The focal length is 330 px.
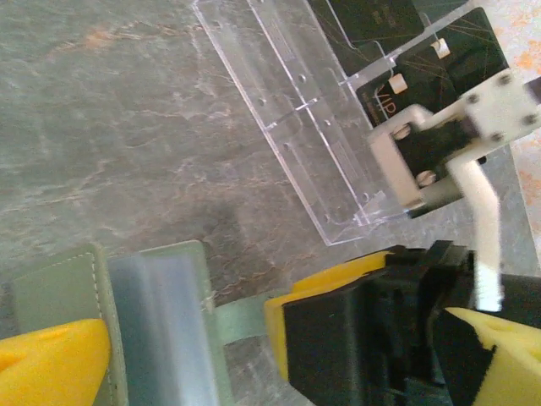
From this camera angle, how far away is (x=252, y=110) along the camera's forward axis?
0.777 ft

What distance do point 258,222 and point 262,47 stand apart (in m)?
0.135

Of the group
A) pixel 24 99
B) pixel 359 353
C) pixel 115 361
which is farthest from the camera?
pixel 24 99

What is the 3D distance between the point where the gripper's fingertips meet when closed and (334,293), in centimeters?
4.1

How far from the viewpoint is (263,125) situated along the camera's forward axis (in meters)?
0.239

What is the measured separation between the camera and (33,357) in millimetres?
69

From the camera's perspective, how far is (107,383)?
95 mm

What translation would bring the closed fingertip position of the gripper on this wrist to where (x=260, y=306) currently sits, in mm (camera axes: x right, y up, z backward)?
(-5, -30, -115)

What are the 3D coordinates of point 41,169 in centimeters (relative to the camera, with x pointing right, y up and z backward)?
(-10.8, 1.6, -15.9)

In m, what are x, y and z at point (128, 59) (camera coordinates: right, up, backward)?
(-0.081, 0.085, -0.194)

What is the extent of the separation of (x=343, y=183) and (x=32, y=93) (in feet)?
0.705

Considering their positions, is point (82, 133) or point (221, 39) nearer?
point (82, 133)

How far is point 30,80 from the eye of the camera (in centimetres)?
16.3

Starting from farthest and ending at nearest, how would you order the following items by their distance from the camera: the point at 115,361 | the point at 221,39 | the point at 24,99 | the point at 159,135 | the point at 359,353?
the point at 221,39
the point at 159,135
the point at 24,99
the point at 359,353
the point at 115,361

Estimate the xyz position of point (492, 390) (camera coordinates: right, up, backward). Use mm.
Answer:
(48, -40, -71)

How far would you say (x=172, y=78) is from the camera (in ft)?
0.681

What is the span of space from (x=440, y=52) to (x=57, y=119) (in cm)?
22.9

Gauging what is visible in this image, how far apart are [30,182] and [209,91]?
0.117 meters

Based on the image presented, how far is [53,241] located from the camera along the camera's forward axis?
156 millimetres

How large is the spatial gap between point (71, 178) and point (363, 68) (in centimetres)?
19.1

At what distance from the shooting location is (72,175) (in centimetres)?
16.6

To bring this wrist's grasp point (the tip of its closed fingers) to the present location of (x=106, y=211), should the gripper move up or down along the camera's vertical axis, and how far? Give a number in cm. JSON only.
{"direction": "up", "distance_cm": 3.1}

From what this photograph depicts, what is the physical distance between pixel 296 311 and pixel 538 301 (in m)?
0.085

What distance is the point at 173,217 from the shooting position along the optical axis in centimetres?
19.0

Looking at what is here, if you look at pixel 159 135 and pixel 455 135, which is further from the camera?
pixel 159 135

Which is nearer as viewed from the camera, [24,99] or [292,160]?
[24,99]

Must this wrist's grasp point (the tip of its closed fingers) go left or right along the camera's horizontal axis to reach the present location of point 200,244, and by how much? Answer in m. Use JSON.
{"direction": "left", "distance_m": 0.039}
